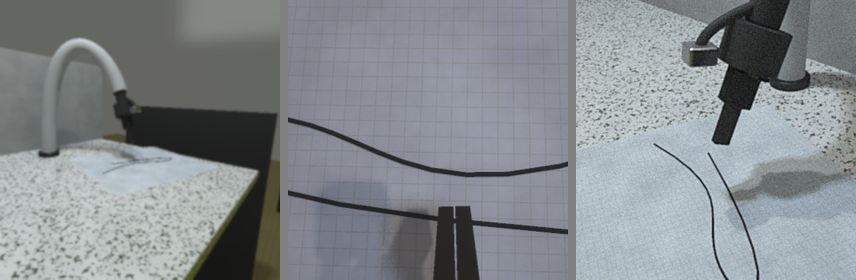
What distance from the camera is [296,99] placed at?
0.724ft

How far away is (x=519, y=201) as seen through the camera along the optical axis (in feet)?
0.639

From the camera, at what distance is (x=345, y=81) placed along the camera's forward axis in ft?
0.718

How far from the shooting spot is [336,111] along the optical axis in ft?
0.710

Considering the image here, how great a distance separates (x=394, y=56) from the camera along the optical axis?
0.714 feet

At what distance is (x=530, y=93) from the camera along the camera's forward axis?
0.668 ft

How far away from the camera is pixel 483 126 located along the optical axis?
20.4 centimetres
